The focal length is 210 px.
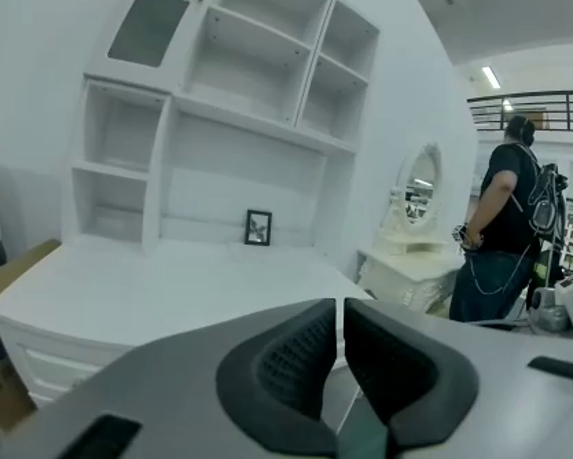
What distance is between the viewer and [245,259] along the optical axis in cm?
85.2

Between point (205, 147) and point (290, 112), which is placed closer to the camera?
point (290, 112)

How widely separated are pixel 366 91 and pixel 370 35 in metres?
0.364

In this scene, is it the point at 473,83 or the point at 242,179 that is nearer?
the point at 242,179

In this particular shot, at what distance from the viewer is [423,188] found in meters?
1.500

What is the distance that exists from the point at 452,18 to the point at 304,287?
6.409 meters

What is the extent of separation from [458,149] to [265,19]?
6.530ft

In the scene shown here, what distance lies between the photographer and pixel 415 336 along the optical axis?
0.215ft

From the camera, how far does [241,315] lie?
521mm

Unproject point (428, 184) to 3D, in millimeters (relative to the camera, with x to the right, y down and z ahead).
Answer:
(1219, -370, 1503)

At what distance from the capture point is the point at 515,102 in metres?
2.174

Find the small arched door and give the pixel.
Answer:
[169,4]

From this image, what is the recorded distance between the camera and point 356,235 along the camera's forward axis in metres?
1.284

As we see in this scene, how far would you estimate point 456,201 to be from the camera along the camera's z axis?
1682mm

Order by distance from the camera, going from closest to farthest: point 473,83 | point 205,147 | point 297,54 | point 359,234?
point 297,54
point 205,147
point 359,234
point 473,83

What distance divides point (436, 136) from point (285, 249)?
1530 mm

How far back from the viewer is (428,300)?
1.020 metres

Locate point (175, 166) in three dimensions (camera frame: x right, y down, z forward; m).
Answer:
(-0.478, -0.247, 0.845)
